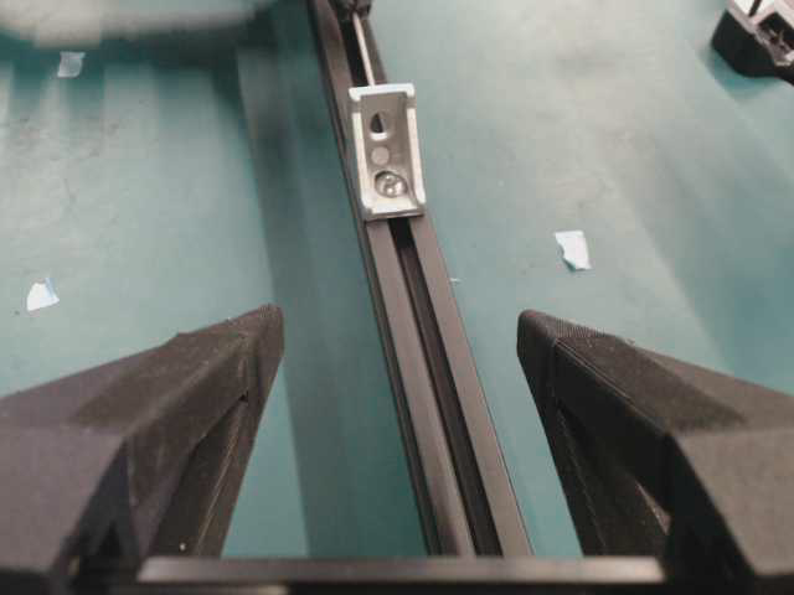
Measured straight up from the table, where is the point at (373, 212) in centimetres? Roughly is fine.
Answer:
approximately 4 centimetres
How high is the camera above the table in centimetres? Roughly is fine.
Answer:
approximately 20 centimetres
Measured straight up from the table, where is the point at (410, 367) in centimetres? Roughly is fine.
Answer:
approximately 3 centimetres
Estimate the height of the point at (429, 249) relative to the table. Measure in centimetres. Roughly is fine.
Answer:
approximately 3 centimetres
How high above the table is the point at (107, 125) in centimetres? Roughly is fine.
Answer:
approximately 0 centimetres
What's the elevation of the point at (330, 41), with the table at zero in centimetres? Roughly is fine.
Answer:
approximately 3 centimetres
